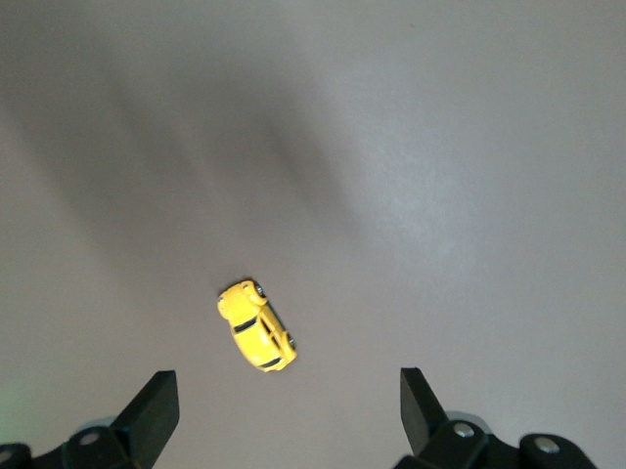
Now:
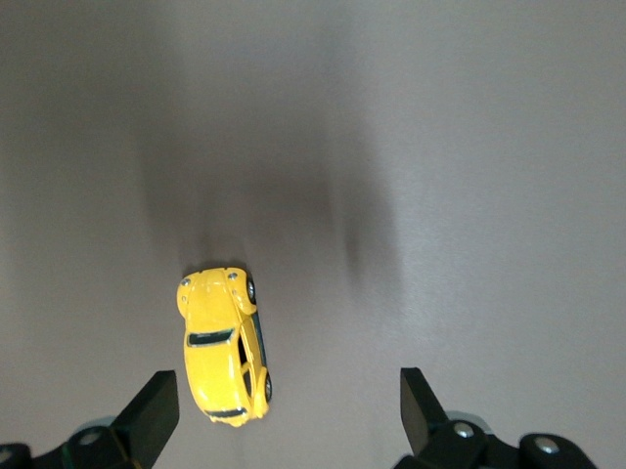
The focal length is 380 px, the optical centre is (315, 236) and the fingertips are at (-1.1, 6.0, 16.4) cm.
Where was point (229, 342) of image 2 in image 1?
[257, 324]
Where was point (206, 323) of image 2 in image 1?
[241, 318]
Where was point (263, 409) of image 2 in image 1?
[293, 354]
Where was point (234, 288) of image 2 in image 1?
[248, 293]
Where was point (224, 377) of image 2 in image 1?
[261, 344]
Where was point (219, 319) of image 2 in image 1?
[246, 313]
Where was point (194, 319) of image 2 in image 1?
[233, 318]
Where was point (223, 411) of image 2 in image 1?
[267, 363]
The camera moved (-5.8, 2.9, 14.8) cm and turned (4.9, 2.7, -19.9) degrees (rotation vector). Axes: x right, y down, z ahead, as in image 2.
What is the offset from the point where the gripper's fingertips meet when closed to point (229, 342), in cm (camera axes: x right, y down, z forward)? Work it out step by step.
Same point in image 1: (257, 324)
Lens distortion: small
With the camera's turn undone = (257, 324) rotated by (-4.9, -2.7, 19.9) degrees = (204, 330)
Disparity in x = 204 - 229 = -25 px
Pixels from centre = 204 - 315 = -111 px
Depth = (focal length · move right - pixels from centre · move ahead) / disparity = (380 · (-5.8) - (-111) · 14.8) / (-25) = (-2204 - (-1642.8)) / (-25) = -561.2 / (-25) = 22.4 cm
Right of the camera = (x - centre x) · depth / focal length = (229 - 315) · 22.4 / 380 = -5.1 cm
Down from the camera = (y - centre y) · depth / focal length = (342 - 236) · 22.4 / 380 = 6.2 cm
Offset = (right, down, depth) - fingertips = (-5.1, 6.2, 22.4) - (-1.1, 6.0, 16.4) = (-4.0, 0.2, 6.0) cm
Between the fingers? no
